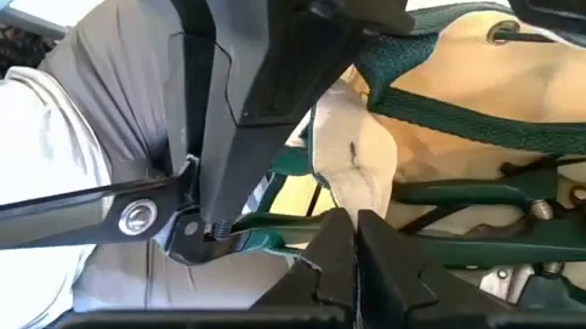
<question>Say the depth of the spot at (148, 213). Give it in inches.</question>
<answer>about 4.5 in</answer>
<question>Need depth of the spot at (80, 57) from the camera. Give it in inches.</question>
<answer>about 24.0 in</answer>
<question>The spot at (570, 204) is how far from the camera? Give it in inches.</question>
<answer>about 6.4 in</answer>
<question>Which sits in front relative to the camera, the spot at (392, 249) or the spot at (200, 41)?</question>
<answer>the spot at (392, 249)</answer>
